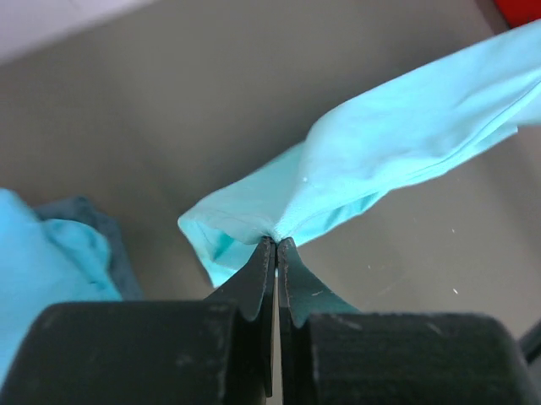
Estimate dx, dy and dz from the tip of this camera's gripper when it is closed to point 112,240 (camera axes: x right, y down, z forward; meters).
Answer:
(-0.188, 0.025, 0.229)

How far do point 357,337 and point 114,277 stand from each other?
37.9 cm

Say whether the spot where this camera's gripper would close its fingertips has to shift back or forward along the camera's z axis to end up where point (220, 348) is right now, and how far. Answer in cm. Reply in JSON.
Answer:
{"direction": "back", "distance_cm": 11.4}

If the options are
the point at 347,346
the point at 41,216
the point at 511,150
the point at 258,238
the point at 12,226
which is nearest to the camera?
the point at 347,346

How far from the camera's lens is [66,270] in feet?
1.03

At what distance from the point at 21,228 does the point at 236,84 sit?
12.47 inches

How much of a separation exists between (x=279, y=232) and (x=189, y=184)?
334mm

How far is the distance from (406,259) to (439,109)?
0.28m

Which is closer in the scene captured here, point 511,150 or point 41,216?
point 41,216

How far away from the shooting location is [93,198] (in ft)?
1.39

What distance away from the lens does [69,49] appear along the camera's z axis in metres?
0.44

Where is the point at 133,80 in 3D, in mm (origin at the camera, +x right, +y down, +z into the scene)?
(-195, -170, 454)

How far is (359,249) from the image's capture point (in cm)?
47.3

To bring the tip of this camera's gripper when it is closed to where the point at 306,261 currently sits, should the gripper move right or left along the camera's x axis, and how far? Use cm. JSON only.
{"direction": "right", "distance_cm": 4.3}

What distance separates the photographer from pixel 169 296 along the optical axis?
1.389ft

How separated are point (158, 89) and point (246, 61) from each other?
5.24 inches

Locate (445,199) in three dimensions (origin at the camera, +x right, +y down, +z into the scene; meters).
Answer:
(0.262, -0.005, 0.506)

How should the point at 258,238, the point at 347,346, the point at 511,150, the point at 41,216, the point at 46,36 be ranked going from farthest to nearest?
the point at 511,150
the point at 46,36
the point at 41,216
the point at 258,238
the point at 347,346

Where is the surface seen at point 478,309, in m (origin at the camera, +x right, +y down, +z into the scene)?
(0.306, 0.160, 0.491)

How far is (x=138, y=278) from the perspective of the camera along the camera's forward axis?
1.379 ft

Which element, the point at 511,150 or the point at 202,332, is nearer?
the point at 202,332

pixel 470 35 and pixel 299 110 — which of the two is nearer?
pixel 299 110

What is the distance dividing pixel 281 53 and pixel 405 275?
14.87 inches

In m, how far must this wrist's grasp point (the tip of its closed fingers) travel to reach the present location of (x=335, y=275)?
0.33

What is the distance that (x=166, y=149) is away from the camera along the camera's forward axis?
0.45 m

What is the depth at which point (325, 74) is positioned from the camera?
19.76 inches

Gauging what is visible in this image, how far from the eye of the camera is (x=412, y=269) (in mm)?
482
